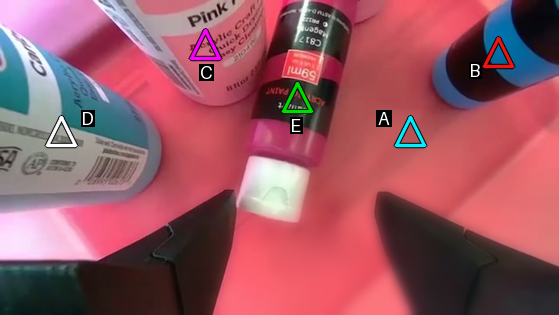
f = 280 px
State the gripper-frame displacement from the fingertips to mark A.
right: 54 mm, up: 21 mm, forward: 40 mm
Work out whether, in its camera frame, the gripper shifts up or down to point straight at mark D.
up
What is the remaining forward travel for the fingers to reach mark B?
9 mm
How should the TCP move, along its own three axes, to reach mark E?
left: 4 mm, up: 41 mm, forward: 12 mm
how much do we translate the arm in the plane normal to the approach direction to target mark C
left: 32 mm, up: 59 mm
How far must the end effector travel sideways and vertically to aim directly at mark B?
right: 66 mm, up: 57 mm
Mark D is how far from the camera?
77 mm
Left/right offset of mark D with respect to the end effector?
left: 70 mm
